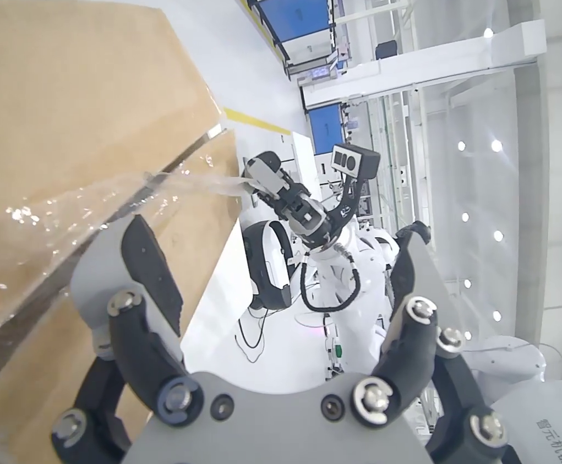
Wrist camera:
In terms of distance to the camera, which is greater: the point at (275,33) or the point at (164,329)? Answer in a sentence.
=> The more distant is the point at (275,33).
Along the viewing direction, how far away is the point at (157,338)? Answer in a sentence.
=> The point at (157,338) sits about 8 cm away.
Compute the depth of the point at (539,141) in camera coordinates. Tell me briefly.
=> Depth: 463 cm.
From this vantage point, how far off is the point at (473,249)? Tell me briefly.
=> 607 cm, roughly.
Between the point at (275,33) and the point at (473,249), how far is it? Tell me briefly.
=> About 618 cm apart.
Looking at this photo, is the point at (208,9) or the point at (550,151) farther from where the picture was taken? Answer in a sentence.
=> The point at (550,151) is deeper.
What's the as-the-crow-flies distance from the point at (208,9) to the point at (550,151)? Tell me briefly.
=> Roughly 611 cm.
